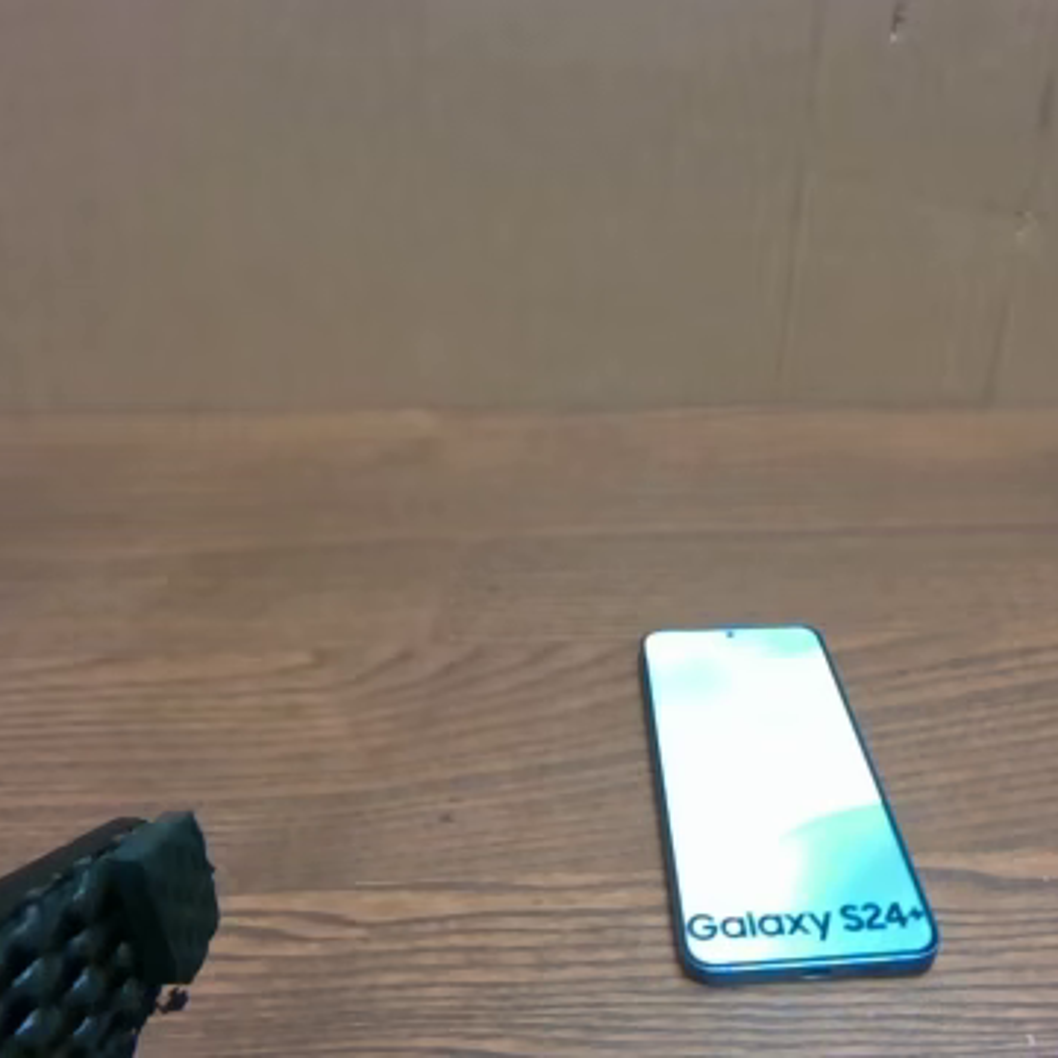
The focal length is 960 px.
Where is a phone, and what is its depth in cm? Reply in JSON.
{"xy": [797, 894], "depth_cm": 29.0}
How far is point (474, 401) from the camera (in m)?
0.60
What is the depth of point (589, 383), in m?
0.61
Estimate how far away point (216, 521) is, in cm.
48.3
